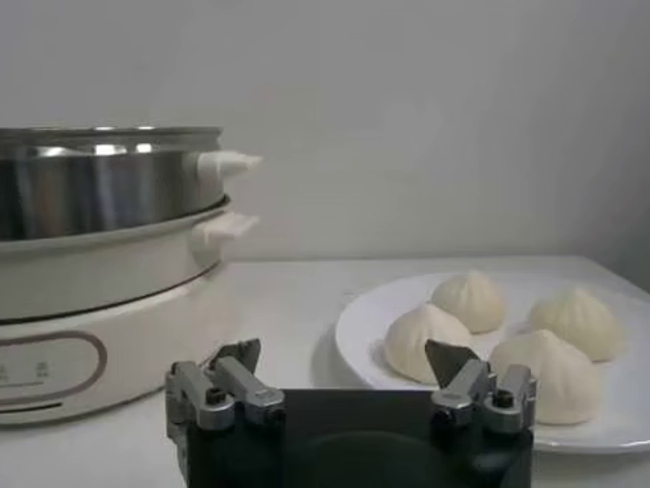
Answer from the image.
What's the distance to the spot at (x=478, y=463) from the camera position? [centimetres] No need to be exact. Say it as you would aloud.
thirteen centimetres
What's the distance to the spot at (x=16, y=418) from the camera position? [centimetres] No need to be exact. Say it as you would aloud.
thirty-three centimetres
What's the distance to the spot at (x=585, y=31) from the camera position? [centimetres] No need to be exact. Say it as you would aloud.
sixty-four centimetres
